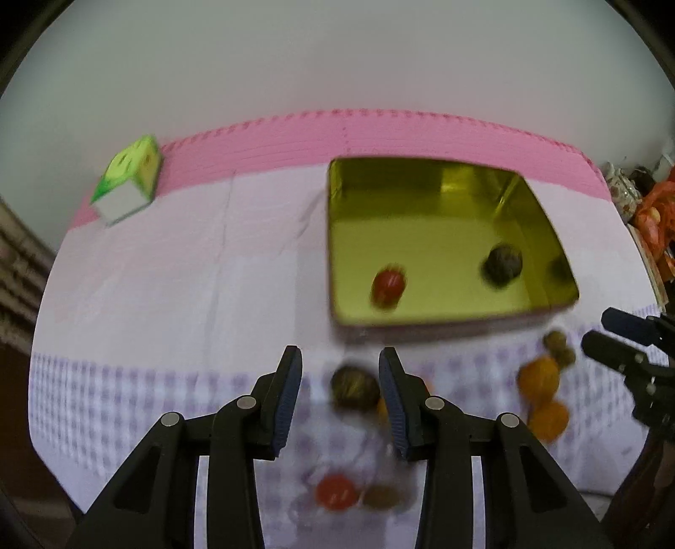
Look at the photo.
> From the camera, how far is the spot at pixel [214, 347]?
Approximately 21.0 centimeters.
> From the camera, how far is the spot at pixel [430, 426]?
Approximately 6.9 centimeters.
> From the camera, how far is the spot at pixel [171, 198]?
Approximately 29.8 centimeters.
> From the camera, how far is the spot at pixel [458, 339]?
Approximately 21.0 centimeters.
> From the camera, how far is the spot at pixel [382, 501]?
Approximately 14.9 centimeters.
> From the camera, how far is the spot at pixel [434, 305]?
Approximately 22.4 centimeters.
